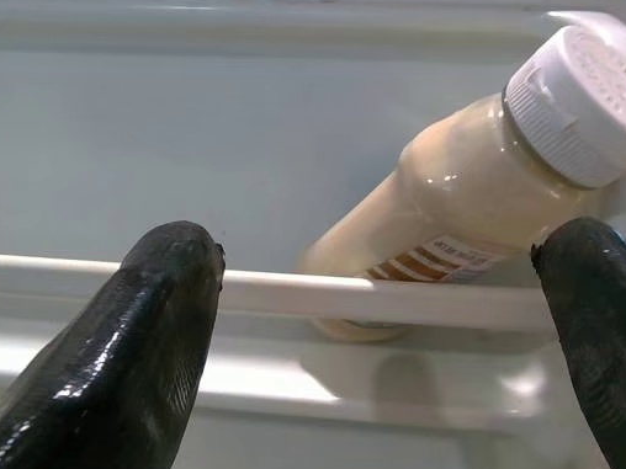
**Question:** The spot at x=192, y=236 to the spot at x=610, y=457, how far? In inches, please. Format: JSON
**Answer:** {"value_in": 3.0}

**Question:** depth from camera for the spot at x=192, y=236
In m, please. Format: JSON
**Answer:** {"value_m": 0.092}

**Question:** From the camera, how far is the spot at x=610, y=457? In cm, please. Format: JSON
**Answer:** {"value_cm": 7.1}

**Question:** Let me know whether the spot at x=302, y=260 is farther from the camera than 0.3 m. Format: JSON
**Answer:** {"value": false}

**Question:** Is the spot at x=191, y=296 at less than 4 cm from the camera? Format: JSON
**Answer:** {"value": false}

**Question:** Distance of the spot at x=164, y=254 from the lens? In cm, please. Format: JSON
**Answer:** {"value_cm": 8.2}

